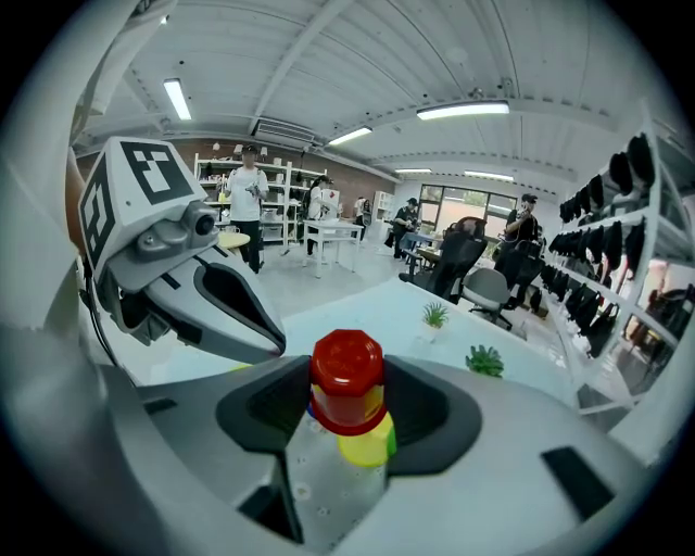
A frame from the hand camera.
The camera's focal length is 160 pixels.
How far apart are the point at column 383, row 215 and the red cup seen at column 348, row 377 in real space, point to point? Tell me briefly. About 5.9 meters.
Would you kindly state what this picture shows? The picture shows a gripper grasping a red object over a table in a room where several people are present.
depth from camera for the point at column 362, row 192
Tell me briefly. Close to 5.0 meters.
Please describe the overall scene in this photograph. The photograph is a wide-angle view of a bright indoor workspace, with a gripper in the foreground holding a red object above a light-coloured table. Another gripper-like device bearing black-and-white square markers is on the left, and small green plants are on the table. Several people, office chairs and shelving units are visible in the background.
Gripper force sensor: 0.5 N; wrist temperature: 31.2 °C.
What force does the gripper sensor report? 0.5 N.
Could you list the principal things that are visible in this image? Grippers, a red object, a yellow object, small plants, tables, chairs, shelves, people and ceiling lights.
